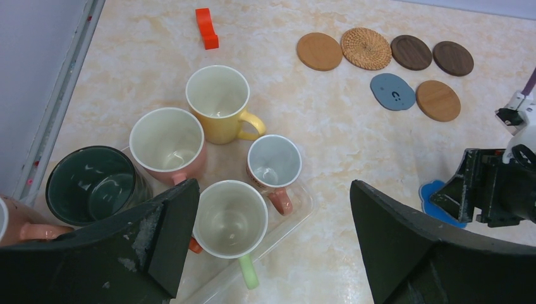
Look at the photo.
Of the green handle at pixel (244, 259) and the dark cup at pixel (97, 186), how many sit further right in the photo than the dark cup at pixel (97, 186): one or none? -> one
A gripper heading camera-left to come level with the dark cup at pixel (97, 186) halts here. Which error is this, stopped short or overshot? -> stopped short
